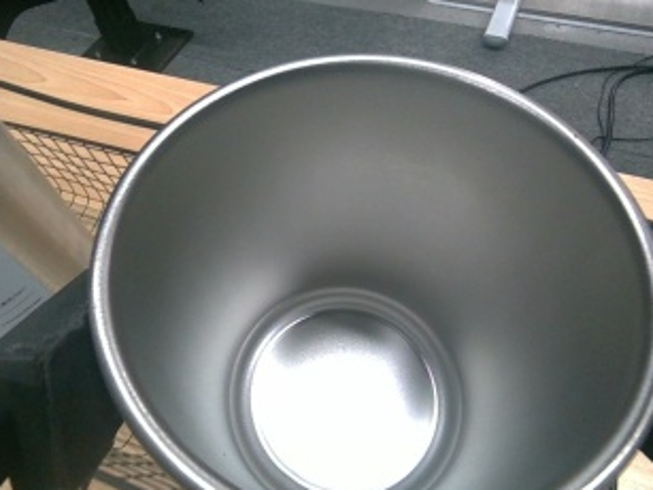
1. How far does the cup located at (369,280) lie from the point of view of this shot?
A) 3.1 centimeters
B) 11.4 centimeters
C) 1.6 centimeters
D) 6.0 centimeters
B
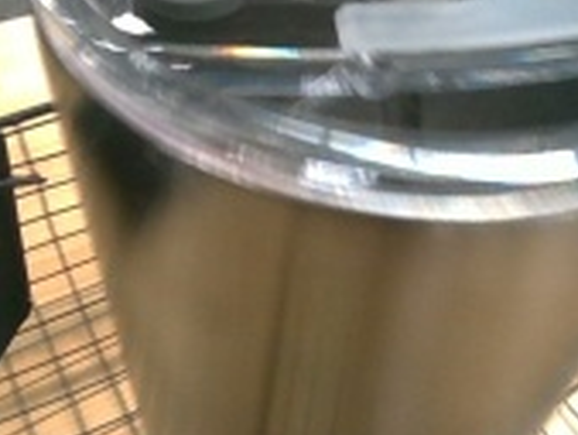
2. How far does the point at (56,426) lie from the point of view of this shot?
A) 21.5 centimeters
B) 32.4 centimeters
A
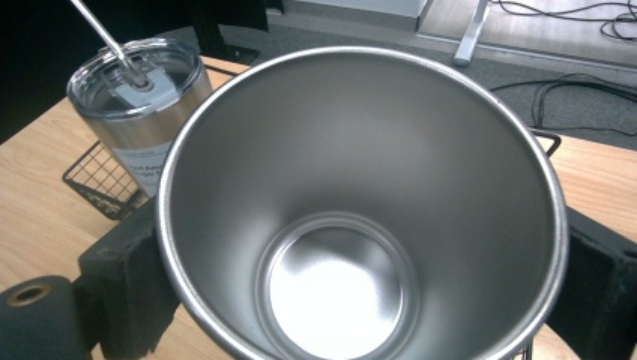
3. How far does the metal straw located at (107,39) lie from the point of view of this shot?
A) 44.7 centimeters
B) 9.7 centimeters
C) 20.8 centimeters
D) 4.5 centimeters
C
